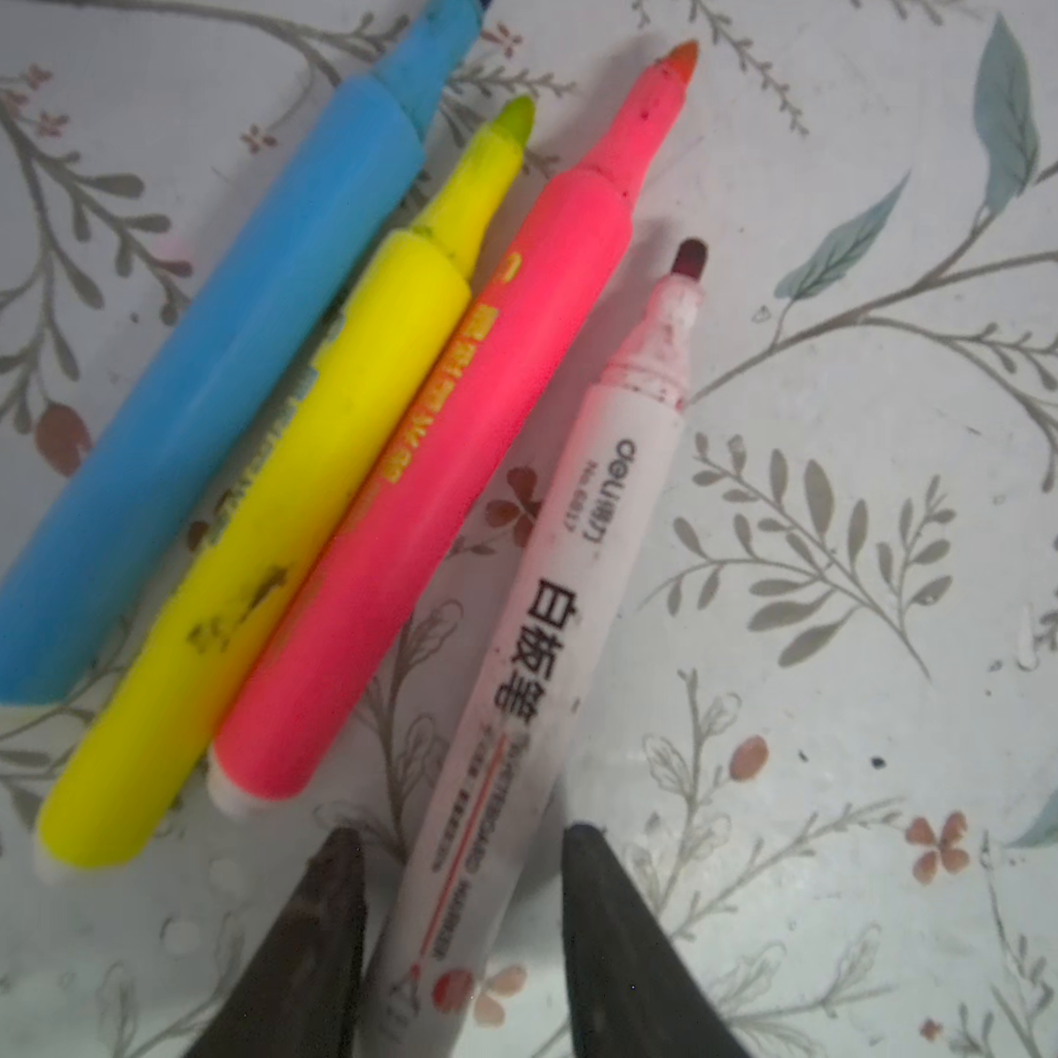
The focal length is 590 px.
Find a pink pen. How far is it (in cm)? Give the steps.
Location: (464, 420)
Endpoints: (229, 812), (690, 42)
Size in pixels = √((690 - 229)² + (812 - 42)²) = 897 px
Actual size ≈ 12.3 cm
Depth = focal length · actual size / size in pixels = 590 · 12.3 / 897 = 8.1 cm
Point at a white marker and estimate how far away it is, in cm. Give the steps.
Location: (505, 756)
Endpoints: (495, 635), (593, 672)
Size in pixels = √((593 - 495)² + (672 - 635)²) = 105 px
Actual size ≈ 1.5 cm
Depth = focal length · actual size / size in pixels = 590 · 1.5 / 105 = 8.4 cm
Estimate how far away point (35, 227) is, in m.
0.09
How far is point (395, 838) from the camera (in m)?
0.10
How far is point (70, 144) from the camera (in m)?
0.09
